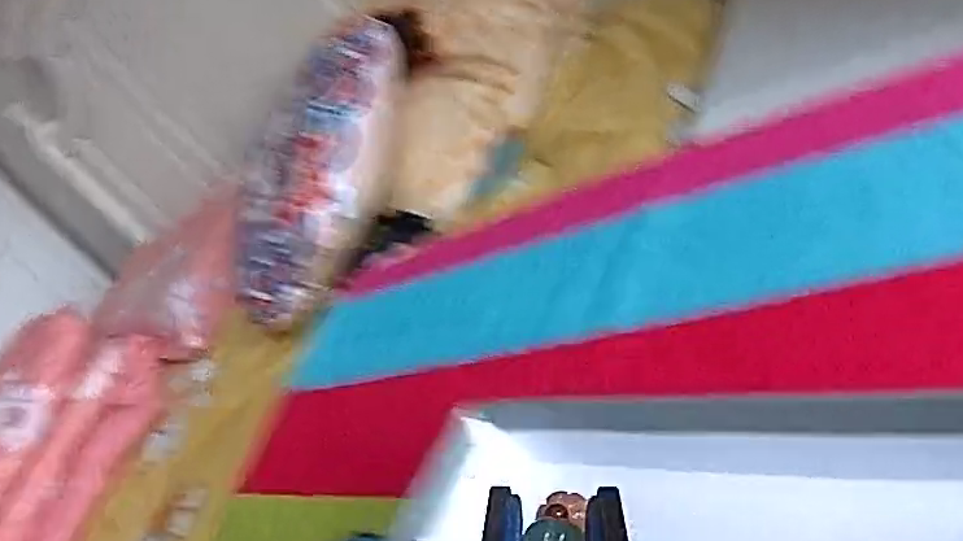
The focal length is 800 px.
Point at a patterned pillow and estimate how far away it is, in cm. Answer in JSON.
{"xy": [314, 184], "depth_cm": 76.9}
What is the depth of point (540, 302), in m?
0.334
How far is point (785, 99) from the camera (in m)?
0.588
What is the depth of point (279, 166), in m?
0.876
